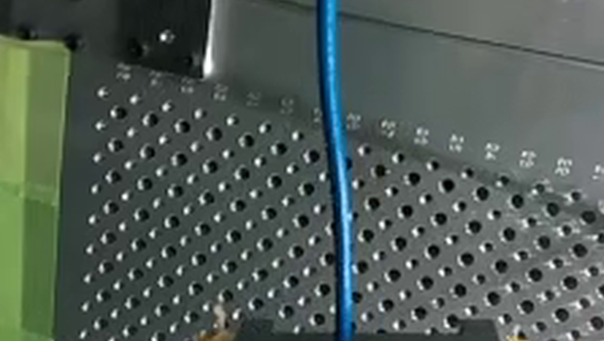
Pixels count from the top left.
What distance is the spot at pixel (413, 225) from the camera at? (Unit: inches)
Answer:
18.5
How much farther away does the spot at pixel (77, 336) sit than the spot at pixel (429, 239)? (Unit: inches)
Answer:
2.9
Looking at this photo, what's the depth of the spot at pixel (106, 106)? (Unit: inches)
Answer:
19.7
hey which is further back, the spot at pixel (60, 109) or the spot at pixel (580, 188)
Answer:
spot at pixel (60, 109)
Please tell me the depth of the spot at pixel (50, 336) as seen from the camera. (Unit: inches)
Answer:
21.5
